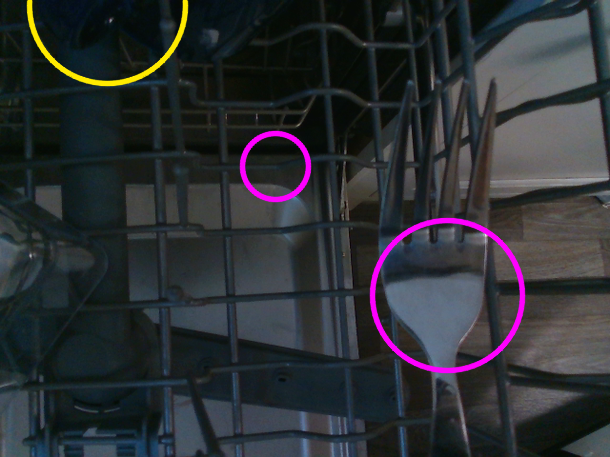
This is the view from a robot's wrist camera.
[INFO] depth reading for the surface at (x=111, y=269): 24 centimeters
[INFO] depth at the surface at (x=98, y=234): 24 centimeters
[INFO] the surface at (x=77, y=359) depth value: 23 centimeters
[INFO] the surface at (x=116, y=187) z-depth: 25 centimeters
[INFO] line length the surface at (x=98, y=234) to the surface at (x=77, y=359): 5 centimeters
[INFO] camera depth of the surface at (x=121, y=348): 24 centimeters
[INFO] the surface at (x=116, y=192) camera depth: 25 centimeters
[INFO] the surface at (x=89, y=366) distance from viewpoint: 23 centimeters
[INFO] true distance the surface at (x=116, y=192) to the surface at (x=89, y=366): 7 centimeters
